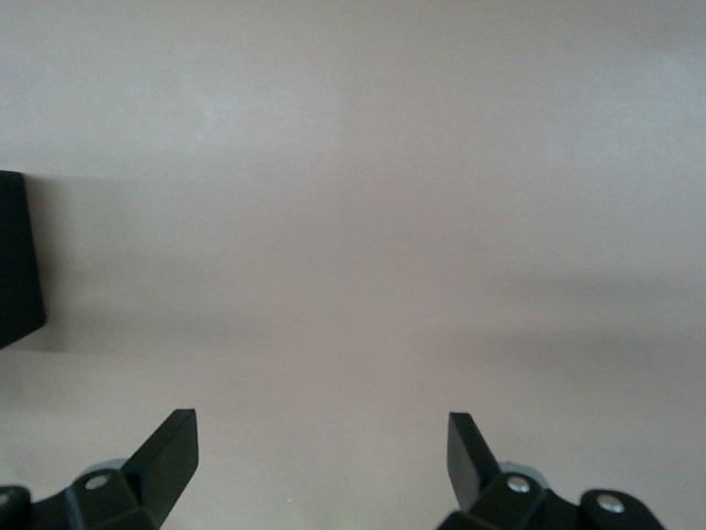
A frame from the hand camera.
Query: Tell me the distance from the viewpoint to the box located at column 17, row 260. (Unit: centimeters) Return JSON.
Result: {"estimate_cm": 56.6}
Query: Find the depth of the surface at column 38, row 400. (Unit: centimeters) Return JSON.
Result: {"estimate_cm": 65.2}
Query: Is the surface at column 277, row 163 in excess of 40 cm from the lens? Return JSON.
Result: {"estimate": true}
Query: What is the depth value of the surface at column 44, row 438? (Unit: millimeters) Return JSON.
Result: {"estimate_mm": 665}
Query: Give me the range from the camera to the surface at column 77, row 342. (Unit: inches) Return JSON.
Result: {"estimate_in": 24.5}
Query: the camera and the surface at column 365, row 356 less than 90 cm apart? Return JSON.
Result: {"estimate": true}
